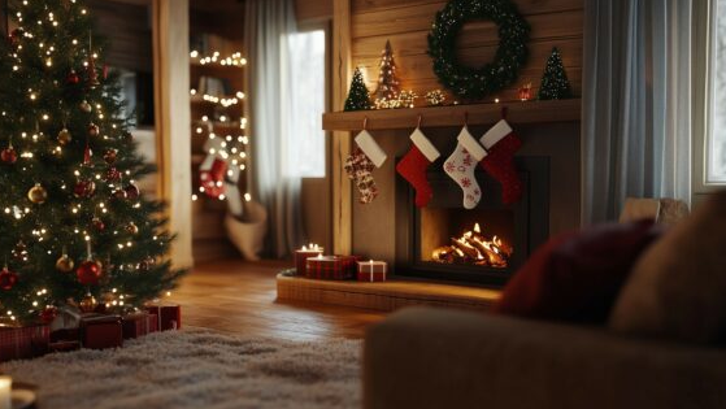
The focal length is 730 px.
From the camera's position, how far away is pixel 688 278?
1.34m

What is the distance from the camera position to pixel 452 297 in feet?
13.1

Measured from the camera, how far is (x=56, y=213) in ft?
10.9

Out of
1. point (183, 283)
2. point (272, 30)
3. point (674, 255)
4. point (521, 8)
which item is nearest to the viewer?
point (674, 255)

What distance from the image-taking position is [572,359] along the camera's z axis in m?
1.36

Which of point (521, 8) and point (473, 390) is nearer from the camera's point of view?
point (473, 390)

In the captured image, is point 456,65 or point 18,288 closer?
point 18,288

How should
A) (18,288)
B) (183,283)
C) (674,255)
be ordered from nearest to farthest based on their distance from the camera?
(674,255) < (18,288) < (183,283)

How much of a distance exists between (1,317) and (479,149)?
2564 millimetres

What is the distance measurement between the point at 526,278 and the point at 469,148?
2.62 meters

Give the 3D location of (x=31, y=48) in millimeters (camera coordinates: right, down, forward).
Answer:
(-1522, -717, 3353)

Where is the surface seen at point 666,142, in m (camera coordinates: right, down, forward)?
(1.58, -0.32, 3.75)

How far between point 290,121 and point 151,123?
1213 millimetres

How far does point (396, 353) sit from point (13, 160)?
7.78 feet

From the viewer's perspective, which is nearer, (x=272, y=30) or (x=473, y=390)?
(x=473, y=390)

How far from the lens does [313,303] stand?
14.6 ft

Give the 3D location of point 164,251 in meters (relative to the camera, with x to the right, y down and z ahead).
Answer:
(-1.01, 0.24, 3.71)

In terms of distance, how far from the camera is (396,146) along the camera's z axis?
15.1ft

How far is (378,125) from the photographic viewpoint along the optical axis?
177 inches

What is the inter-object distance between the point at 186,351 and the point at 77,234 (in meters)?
0.77

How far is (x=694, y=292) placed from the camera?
1.34m

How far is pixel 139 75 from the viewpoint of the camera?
639cm

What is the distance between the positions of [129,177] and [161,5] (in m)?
2.62
